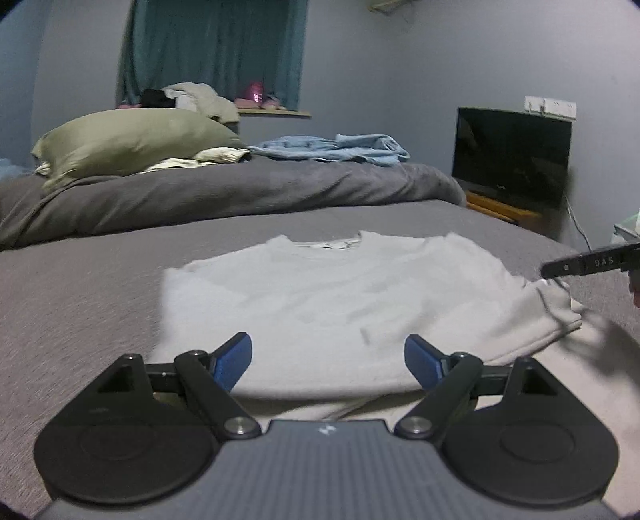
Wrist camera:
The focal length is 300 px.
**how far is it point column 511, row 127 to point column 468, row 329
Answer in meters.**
Approximately 1.568 meters.

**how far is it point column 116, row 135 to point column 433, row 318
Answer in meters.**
Approximately 0.879 meters.

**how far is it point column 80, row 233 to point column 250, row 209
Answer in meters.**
Approximately 0.416 meters.

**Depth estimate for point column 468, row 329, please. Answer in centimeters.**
Approximately 27.3 centimeters.

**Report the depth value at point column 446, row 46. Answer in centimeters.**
Approximately 166.3 centimeters.

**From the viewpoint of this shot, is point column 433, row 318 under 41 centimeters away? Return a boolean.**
True

